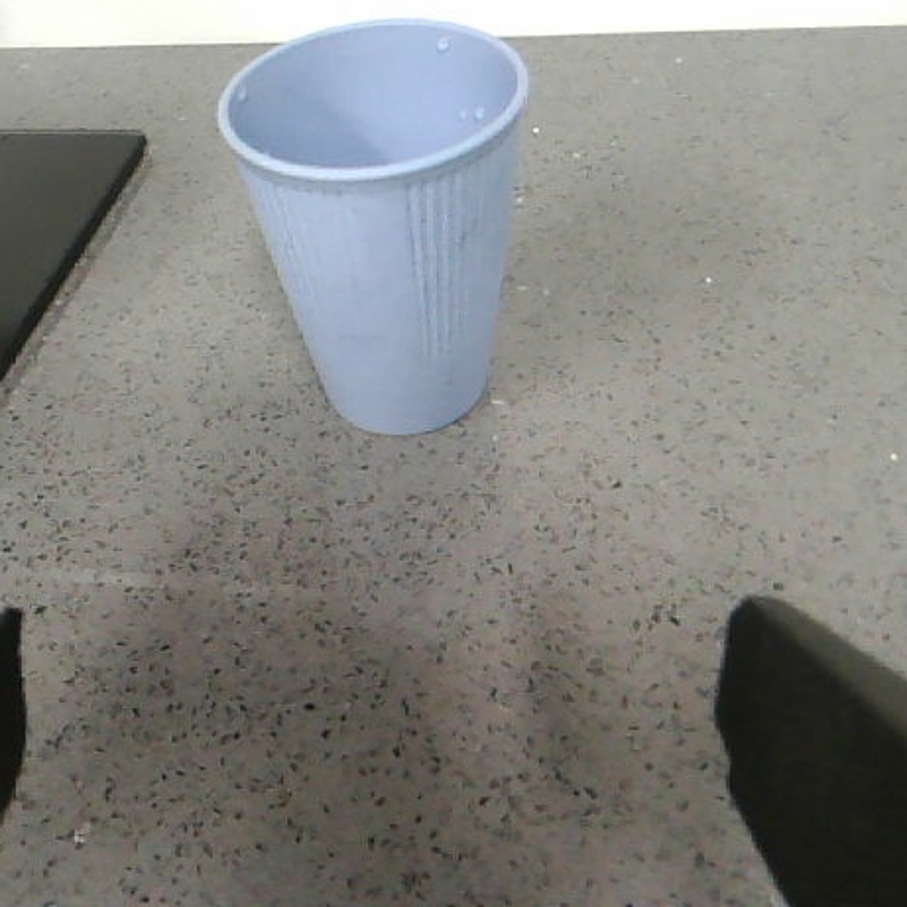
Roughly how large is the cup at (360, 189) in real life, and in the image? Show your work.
True size ≈ 11.7 cm
Edge pixels: (333, 403), (383, 21)
Size in the image = √((383 - 333)² + (403 - 21)²) = 385 px
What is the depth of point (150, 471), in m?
0.316
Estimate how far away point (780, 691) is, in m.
0.095
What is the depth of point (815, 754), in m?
0.089
